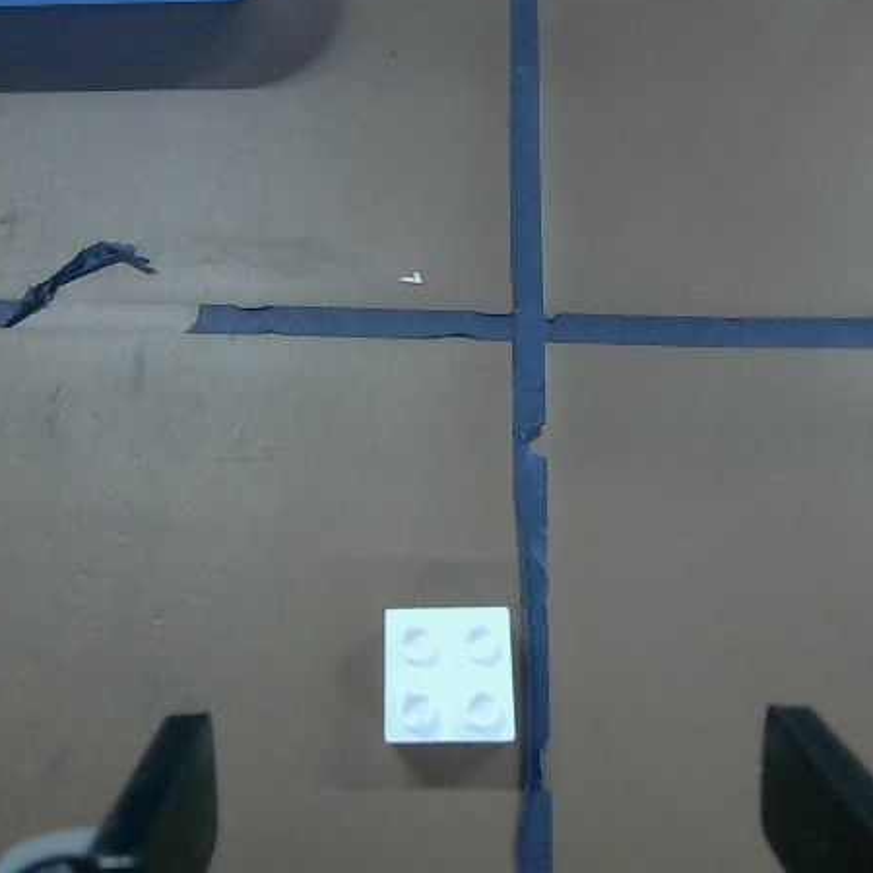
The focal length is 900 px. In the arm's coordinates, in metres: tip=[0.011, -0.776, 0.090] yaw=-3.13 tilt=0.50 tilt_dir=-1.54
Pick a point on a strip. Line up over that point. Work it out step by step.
Strip: at (216, 319)
Going straight down, the gripper lands at: (471, 753)
Error right in the image ≈ -0.075 m
Error up in the image ≈ 0.127 m
Image right, in the arm's axes = (cos(yaw), sin(yaw)) = (cos(-3.13), sin(-3.13)) = (-1.000, -0.012)
Image up, in the arm's axes = (-sin(yaw), cos(yaw)) = (0.012, -1.000)
Move = error right · image right + error up · image up = -0.075 · (-1.000, -0.012) + 0.127 · (0.012, -1.000) = (0.077, -0.126) m
Goal = tip + move = (0.011, -0.776) + (0.077, -0.126) = (0.088, -0.902) m
Distance to move = √(0.077² + (-0.126)²) = 0.148 m
Lined up before moving (within 0.02 m)? 0.148 ≥ 0.02, so no
